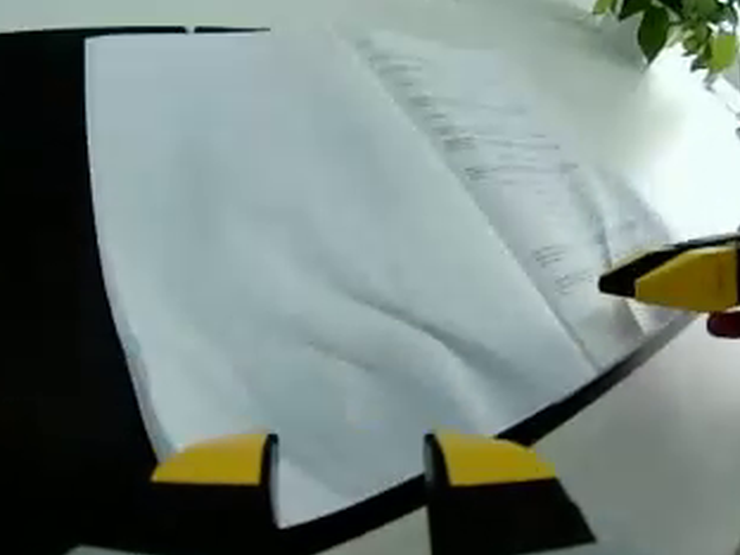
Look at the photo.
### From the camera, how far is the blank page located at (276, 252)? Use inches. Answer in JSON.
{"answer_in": 8.0}

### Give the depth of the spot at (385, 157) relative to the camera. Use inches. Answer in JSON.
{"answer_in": 10.5}

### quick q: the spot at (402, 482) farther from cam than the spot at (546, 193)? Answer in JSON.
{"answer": false}

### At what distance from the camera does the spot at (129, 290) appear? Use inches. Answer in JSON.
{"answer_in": 6.7}

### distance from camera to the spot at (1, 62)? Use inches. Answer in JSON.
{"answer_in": 8.4}

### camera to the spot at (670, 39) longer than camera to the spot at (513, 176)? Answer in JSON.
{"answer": true}

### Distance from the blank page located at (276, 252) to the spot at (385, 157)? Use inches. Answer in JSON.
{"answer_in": 3.8}

